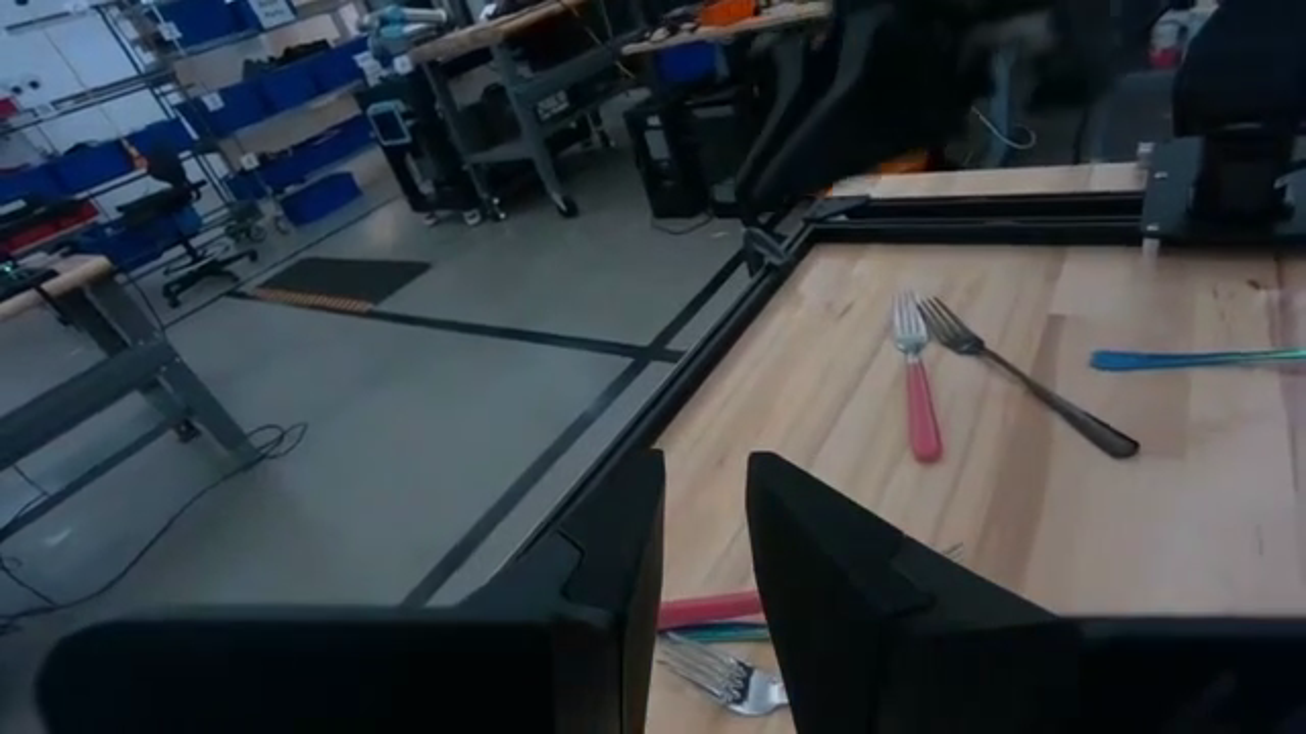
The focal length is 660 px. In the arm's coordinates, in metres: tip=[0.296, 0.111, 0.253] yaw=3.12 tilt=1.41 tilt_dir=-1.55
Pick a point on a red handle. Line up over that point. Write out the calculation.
Red handle: at (923, 427)
Where the gripper would land: below the picture
Gap right in the picture: about 0.122 m
Gap up in the picture: about 0.303 m
Picture right, in the arm's axes = (cos(yaw), sin(yaw)) = (cos(3.12), sin(3.12)) = (-1.000, 0.022)
Picture up, in the arm's axes = (-sin(yaw), cos(yaw)) = (-0.022, -1.000)
Move = gap right * picture right + gap up * picture up = 0.122 * (-1.000, 0.022) + 0.303 * (-0.022, -1.000) = (-0.129, -0.300) m
New position = tip + move = (0.296, 0.111) + (-0.129, -0.300) = (0.167, -0.189) m
Length of the move = sqrt((-0.129)^2 + (-0.300)^2) = 0.327 m
Lined up already (within 0.02 m)? 0.327 >= 0.02, so no
